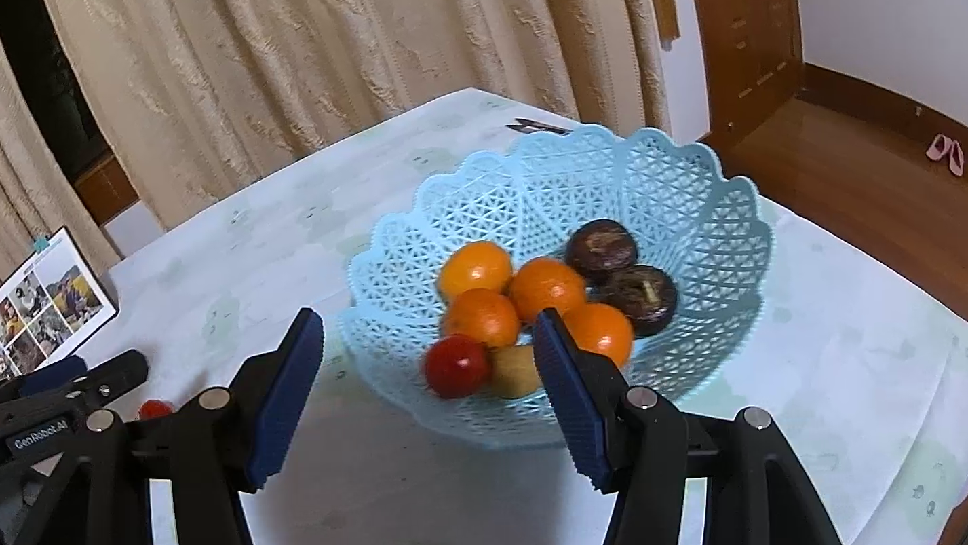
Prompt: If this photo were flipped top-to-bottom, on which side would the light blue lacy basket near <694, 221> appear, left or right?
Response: right

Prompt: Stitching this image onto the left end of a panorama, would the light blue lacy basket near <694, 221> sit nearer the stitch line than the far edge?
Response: yes

